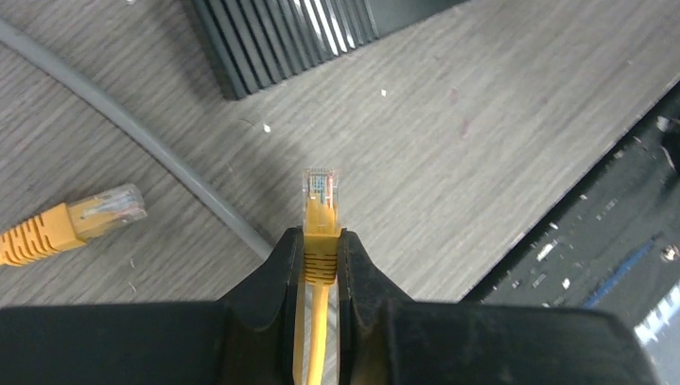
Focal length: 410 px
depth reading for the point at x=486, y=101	0.184 m.
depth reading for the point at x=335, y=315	0.178 m.
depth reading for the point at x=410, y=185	0.181 m.
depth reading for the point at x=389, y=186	0.177 m.
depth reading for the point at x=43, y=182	0.130 m.
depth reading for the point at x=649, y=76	0.217 m.
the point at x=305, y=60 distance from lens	0.132 m.
